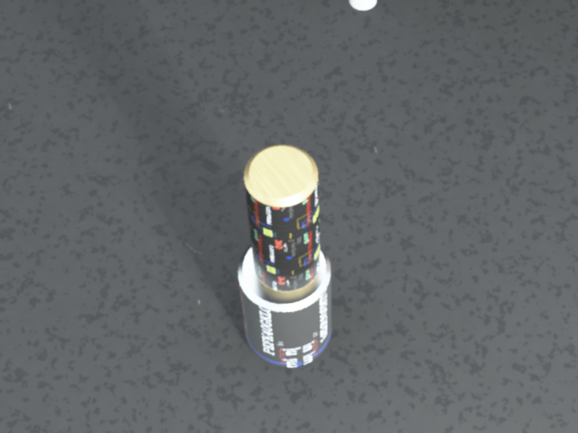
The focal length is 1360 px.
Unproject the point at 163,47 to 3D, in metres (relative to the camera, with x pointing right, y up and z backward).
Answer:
(-0.124, 0.167, -1.344)

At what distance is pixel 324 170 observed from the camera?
4.138ft

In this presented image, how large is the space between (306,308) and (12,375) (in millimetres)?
273

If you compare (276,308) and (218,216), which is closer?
(276,308)

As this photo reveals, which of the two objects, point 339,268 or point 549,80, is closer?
point 339,268

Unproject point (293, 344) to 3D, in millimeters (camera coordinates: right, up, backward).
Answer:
(4, -105, -1114)

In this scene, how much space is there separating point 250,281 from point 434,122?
0.304 metres

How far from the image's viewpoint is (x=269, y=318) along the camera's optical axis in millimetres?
1080

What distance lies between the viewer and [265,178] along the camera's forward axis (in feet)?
3.169

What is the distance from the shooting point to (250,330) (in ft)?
3.698

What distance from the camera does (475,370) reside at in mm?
1149

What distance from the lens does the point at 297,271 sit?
1.041m

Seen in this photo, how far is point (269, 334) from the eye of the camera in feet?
3.621

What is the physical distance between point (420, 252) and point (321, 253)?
155 mm

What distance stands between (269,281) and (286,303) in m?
0.023

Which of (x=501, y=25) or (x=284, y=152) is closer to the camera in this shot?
(x=284, y=152)

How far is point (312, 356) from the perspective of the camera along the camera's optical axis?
114.7cm
